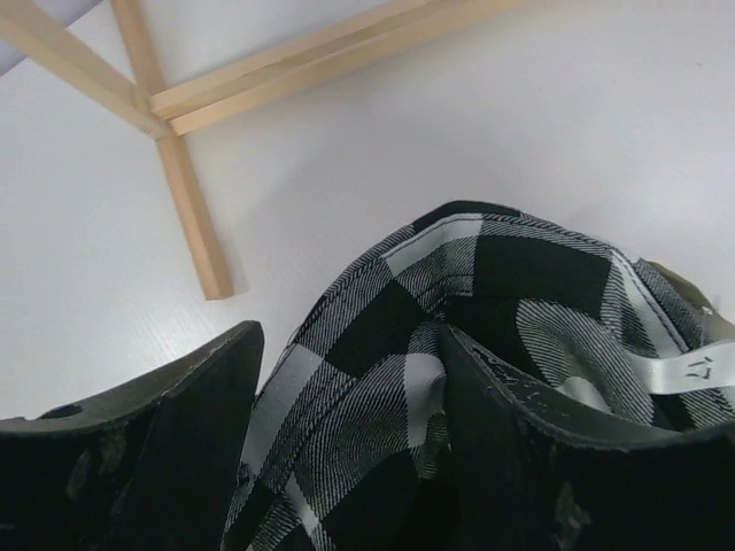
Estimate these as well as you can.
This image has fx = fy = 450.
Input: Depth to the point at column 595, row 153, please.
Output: 0.325 m
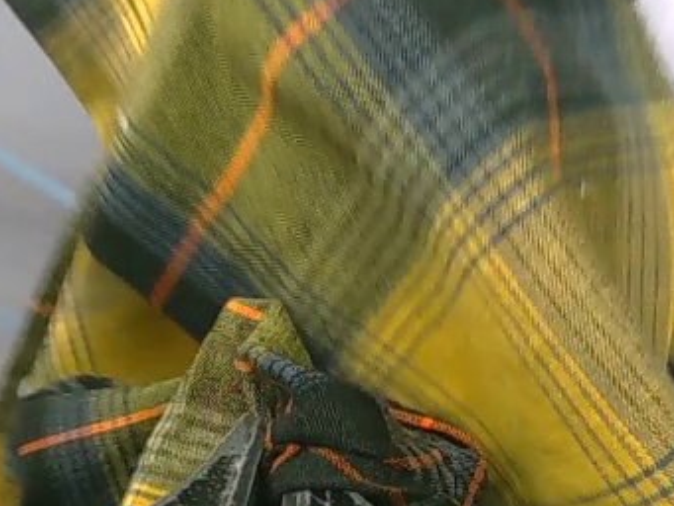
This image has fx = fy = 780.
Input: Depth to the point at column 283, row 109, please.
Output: 0.154 m
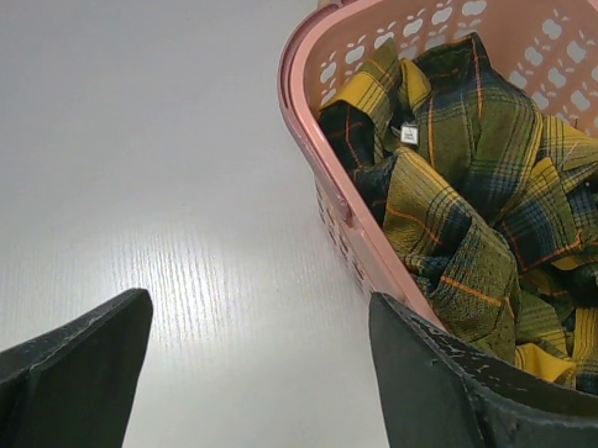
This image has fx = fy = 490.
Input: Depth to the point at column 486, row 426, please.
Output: 0.071 m
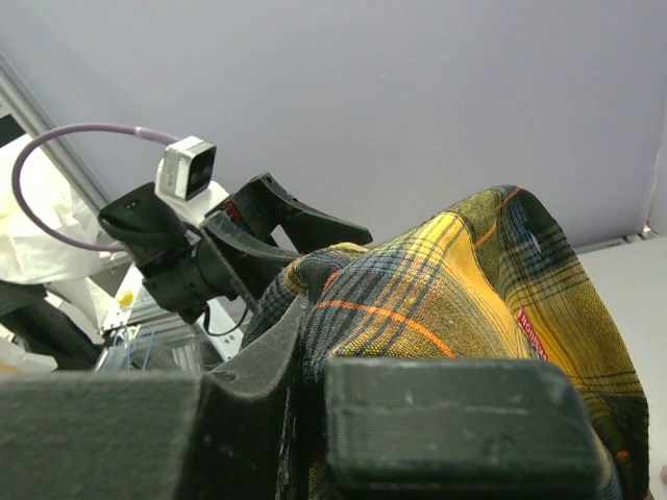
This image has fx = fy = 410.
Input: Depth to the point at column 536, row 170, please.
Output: 0.773 m
